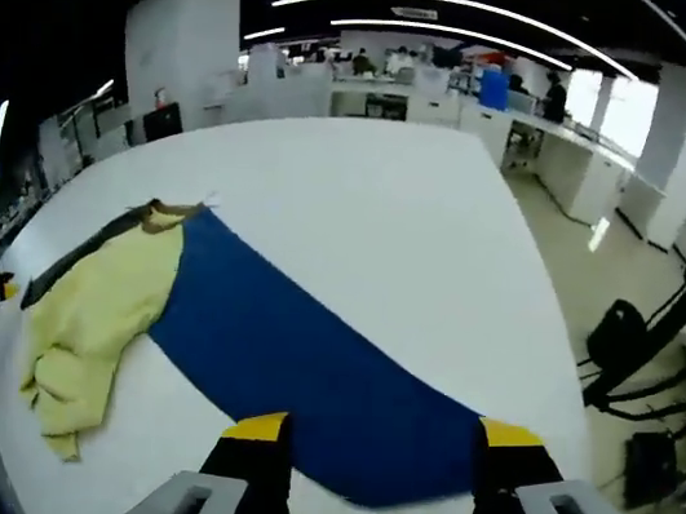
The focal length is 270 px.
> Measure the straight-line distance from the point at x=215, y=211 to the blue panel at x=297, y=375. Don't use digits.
twenty-nine centimetres
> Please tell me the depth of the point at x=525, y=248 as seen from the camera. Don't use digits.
twenty-nine centimetres
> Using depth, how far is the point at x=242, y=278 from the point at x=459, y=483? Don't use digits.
twenty-five centimetres
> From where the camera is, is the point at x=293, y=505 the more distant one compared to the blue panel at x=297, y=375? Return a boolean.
false
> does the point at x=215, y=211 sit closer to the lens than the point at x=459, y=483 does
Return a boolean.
false
